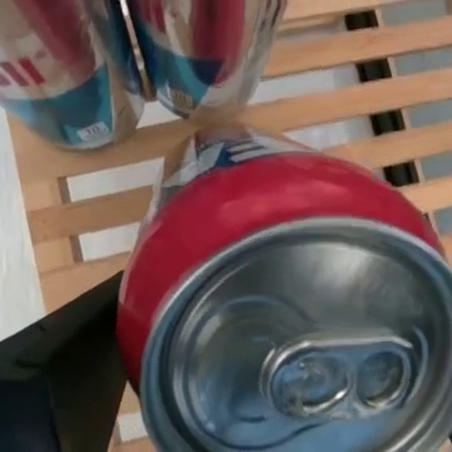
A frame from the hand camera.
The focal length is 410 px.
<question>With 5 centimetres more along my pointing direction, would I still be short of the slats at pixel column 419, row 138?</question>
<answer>yes</answer>
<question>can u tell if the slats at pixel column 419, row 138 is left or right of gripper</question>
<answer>right</answer>
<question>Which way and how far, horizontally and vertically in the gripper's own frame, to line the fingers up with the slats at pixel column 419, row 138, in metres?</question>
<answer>0.083 right, 0.026 up</answer>
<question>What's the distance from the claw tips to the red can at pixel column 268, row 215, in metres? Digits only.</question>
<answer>0.048</answer>
